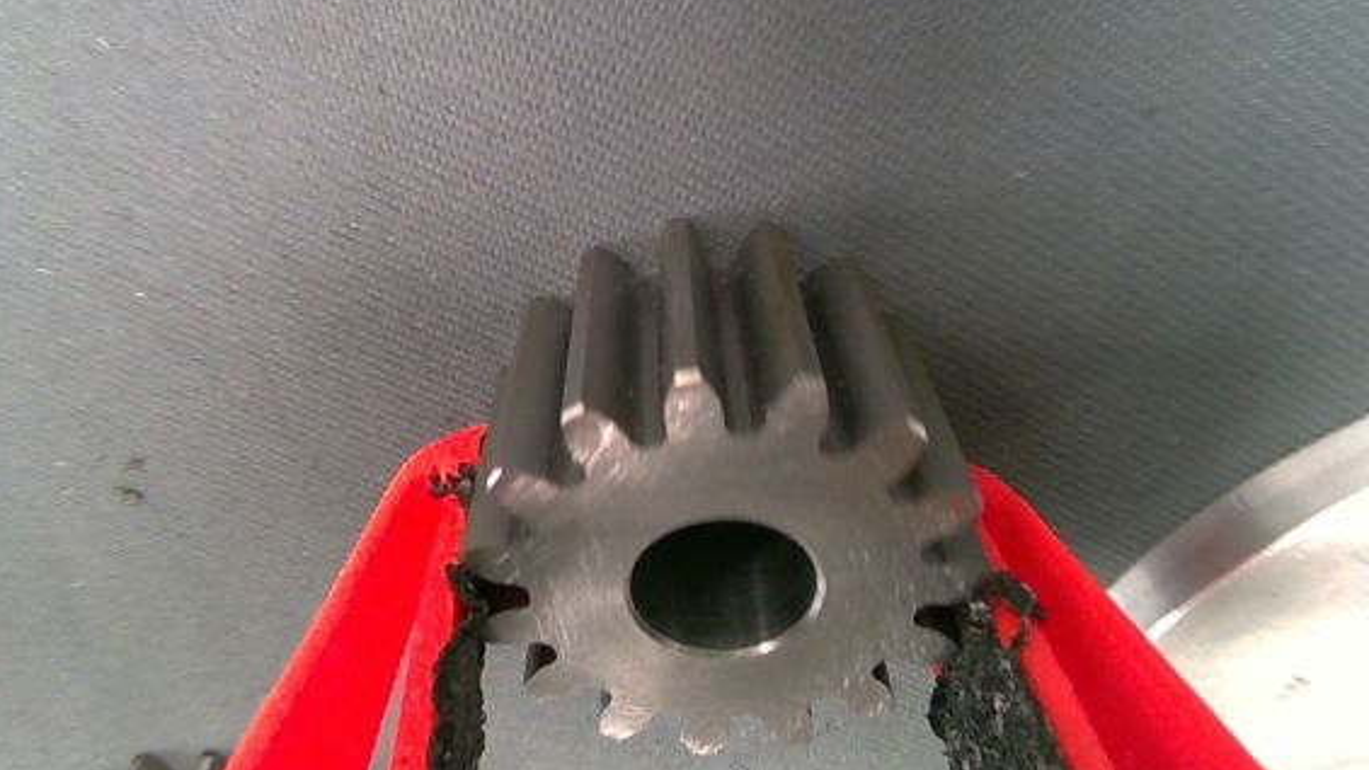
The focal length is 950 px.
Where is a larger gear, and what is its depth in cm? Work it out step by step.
Location: (725, 504)
Opposite edges: (480, 481), (974, 496)
Size in the image = sqrt((974 - 480)^2 + (496 - 481)^2) = 494 px
Real size: about 3.6 cm
Depth = focal length * real size / size in the image = 950 * 3.6 / 494 = 6.9 cm
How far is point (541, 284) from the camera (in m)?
0.092
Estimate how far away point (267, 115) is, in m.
0.084
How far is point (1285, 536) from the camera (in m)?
0.098
